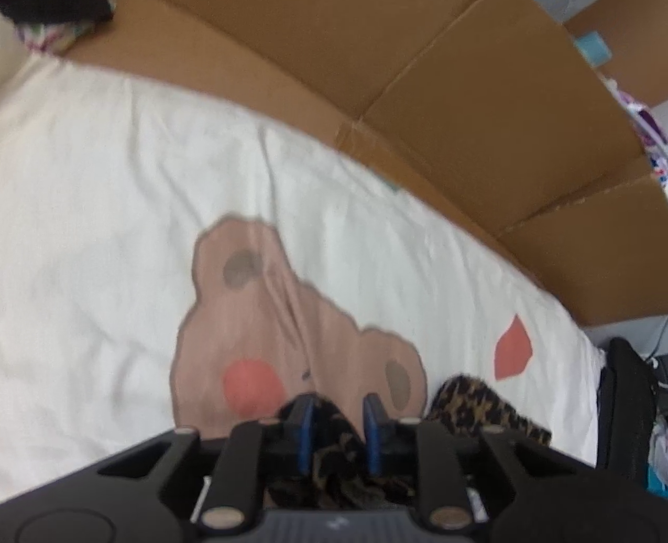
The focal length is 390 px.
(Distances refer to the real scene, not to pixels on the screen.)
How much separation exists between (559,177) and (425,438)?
360 millimetres

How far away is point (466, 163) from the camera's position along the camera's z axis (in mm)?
370

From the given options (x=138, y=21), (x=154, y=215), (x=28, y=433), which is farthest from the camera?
(x=138, y=21)

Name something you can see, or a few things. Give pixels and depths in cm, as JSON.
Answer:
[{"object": "bed sheet", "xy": [79, 236], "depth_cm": 18.9}, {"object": "cardboard", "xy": [446, 100], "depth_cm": 32.0}, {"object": "leopard-print garment", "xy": [472, 409], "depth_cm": 23.6}]

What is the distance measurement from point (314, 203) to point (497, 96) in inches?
7.71

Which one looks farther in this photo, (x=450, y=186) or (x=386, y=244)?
(x=450, y=186)

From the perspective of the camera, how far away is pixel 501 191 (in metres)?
0.38

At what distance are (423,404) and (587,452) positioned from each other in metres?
0.34

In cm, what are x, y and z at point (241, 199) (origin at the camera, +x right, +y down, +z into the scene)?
(-5.9, -4.6, 24.2)

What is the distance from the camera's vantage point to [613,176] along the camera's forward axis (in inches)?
12.08

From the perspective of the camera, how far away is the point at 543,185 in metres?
0.36

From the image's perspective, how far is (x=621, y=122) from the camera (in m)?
0.27

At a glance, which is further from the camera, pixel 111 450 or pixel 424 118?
pixel 424 118

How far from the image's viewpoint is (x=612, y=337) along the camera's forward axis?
469 millimetres

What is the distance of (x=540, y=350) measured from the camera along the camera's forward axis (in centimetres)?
39.8

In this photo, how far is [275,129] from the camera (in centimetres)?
28.2

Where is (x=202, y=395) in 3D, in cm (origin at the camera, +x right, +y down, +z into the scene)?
(-7.3, 6.8, 19.8)

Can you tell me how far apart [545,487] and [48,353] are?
222mm
